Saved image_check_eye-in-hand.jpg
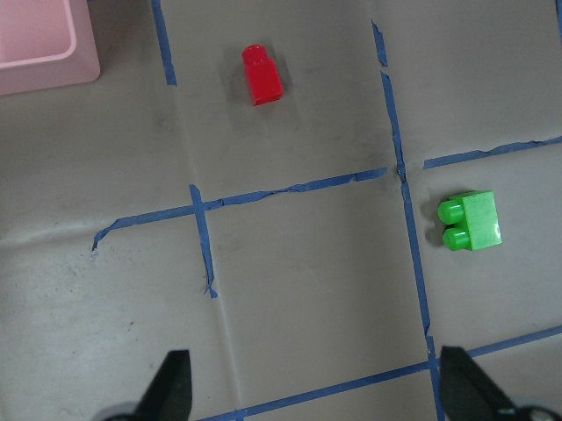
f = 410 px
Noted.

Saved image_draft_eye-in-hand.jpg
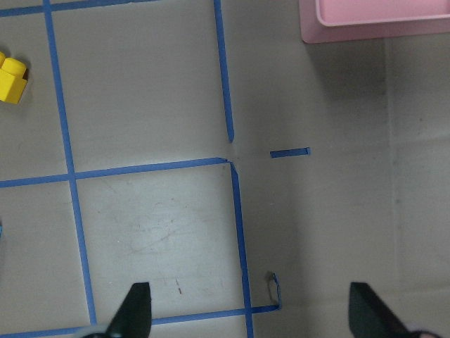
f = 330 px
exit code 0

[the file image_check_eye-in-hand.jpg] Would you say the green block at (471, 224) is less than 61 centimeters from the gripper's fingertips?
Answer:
yes
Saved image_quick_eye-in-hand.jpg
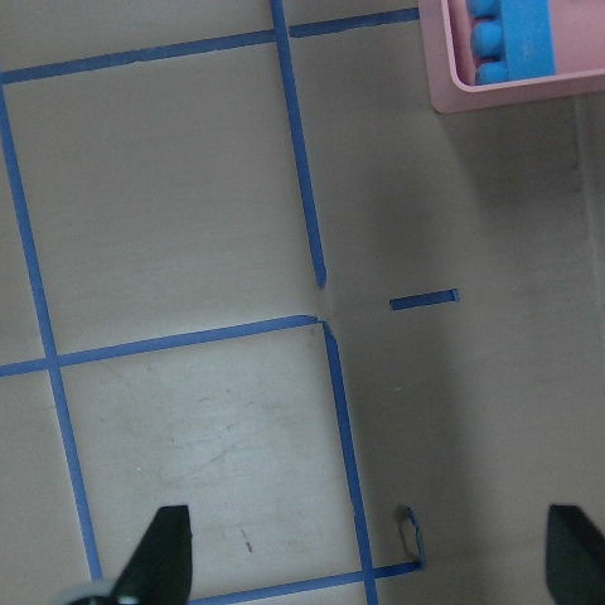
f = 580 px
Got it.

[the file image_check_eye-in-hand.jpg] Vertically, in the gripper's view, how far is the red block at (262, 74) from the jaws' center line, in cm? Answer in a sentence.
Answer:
Nudge it 16.8 centimeters up.
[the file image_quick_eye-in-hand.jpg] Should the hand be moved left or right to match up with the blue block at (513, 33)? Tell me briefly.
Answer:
Right!
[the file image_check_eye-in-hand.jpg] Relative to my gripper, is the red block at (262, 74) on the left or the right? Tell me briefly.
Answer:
Left, I think.
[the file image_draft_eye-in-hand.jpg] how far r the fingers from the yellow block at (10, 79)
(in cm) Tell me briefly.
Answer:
Approximately 44.9 centimeters.
